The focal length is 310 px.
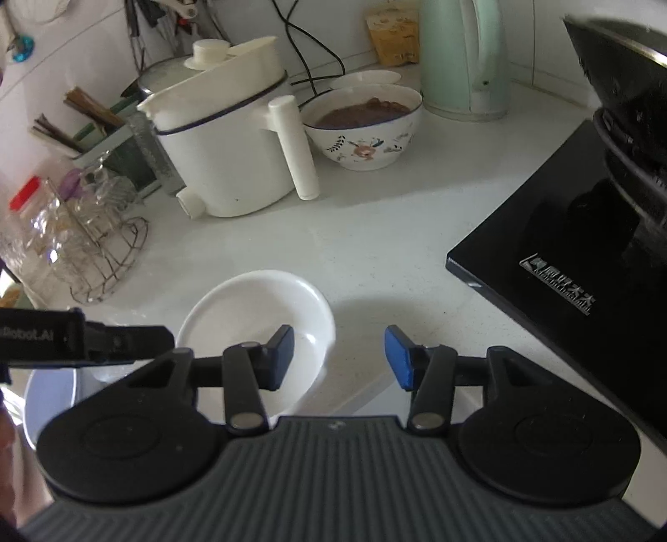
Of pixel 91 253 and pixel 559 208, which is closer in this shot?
pixel 559 208

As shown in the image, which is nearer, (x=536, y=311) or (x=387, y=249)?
(x=536, y=311)

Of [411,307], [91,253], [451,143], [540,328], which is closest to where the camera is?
[540,328]

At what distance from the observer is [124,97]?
0.413 metres

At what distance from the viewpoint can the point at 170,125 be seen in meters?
0.258

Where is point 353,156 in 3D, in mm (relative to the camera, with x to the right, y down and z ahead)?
(17, -111, 331)

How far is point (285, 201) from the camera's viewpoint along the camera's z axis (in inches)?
14.14

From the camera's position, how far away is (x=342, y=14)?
22.78 inches

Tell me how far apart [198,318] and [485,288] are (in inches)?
8.75

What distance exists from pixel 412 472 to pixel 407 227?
266 millimetres

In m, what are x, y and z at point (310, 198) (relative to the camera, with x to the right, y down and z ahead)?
(-0.028, -0.060, 0.318)

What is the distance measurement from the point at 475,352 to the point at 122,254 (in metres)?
0.436

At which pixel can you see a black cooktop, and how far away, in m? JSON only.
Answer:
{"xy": [563, 250], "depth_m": 0.225}

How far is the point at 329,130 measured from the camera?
0.986ft

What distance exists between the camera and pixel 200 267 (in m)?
0.314

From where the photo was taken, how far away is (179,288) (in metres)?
0.300

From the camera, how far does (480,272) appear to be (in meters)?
0.231

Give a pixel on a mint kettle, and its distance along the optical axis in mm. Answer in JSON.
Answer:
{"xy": [467, 58], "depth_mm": 349}

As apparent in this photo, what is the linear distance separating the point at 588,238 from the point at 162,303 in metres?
0.441
